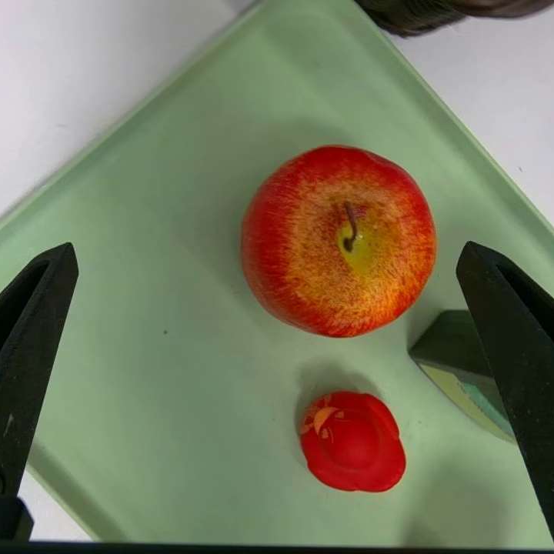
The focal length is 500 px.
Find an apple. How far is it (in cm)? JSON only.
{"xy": [339, 239], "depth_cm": 19.1}
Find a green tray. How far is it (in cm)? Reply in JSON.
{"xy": [189, 378], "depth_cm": 24.3}
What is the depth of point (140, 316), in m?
0.242
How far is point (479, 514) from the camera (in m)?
0.254
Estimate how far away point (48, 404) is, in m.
0.236
